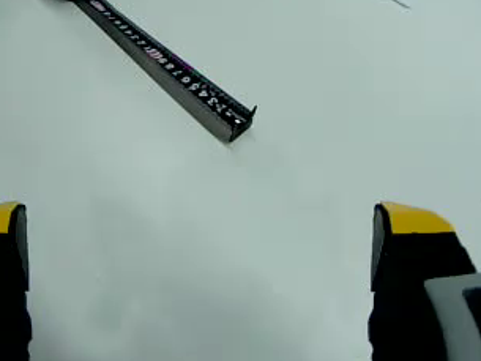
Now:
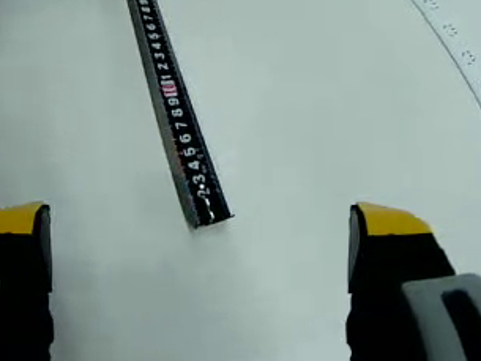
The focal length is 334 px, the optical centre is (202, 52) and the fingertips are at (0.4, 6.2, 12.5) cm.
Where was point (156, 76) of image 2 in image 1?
[140, 50]
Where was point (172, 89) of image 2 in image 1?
[157, 53]
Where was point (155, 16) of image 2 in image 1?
[116, 15]
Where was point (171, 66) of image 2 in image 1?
[147, 40]
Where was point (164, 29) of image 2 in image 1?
[128, 20]
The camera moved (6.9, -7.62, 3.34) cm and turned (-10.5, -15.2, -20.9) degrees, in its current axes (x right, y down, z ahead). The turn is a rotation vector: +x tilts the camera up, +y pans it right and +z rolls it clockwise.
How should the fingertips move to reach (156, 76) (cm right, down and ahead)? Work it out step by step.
In image 1: (140, 50)
Lens distortion: small
With the camera's turn undone = (140, 50) rotated by (10.5, 15.2, 20.9) degrees = (243, -17)
Disparity in y = -17 - 76 = -93 px
Pixels from centre = -17 - 52 = -69 px
Depth = (focal length * move down - pixels from centre * move ahead) / disparity = (334 * (-7.62) - (-69) * 3.34) / (-93) = (-2545.08 - (-230.46)) / (-93) = -2314.62 / (-93) = 24.9 cm
Right of the camera = (x - centre x) * depth / focal length = (156 - 202) * 24.9 / 334 = -3.4 cm
Down from the camera = (y - centre y) * depth / focal length = (76 - 52) * 24.9 / 334 = 1.8 cm
Offset = (right, down, depth) - fingertips = (-3.4, 1.8, 24.9) - (0.4, 6.2, 12.5) = (-3.8, -4.4, 12.4) cm
Would the fingertips close on that exact spot? no
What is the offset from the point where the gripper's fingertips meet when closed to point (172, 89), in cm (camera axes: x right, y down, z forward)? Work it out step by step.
In image 1: (157, 53)
Lens distortion: small
With the camera's turn undone = (157, 53) rotated by (10.5, 15.2, 20.9) degrees = (258, -8)
Disparity in y = -8 - 89 = -97 px
Pixels from centre = -8 - 52 = -60 px
Depth = (focal length * move down - pixels from centre * move ahead) / disparity = (334 * (-7.62) - (-60) * 3.34) / (-97) = (-2545.08 - (-200.4)) / (-97) = -2344.68 / (-97) = 24.2 cm
Right of the camera = (x - centre x) * depth / focal length = (172 - 202) * 24.2 / 334 = -2.2 cm
Down from the camera = (y - centre y) * depth / focal length = (89 - 52) * 24.2 / 334 = 2.7 cm
Offset = (right, down, depth) - fingertips = (-2.2, 2.7, 24.2) - (0.4, 6.2, 12.5) = (-2.6, -3.5, 11.7) cm
Would the fingertips close on that exact spot? no
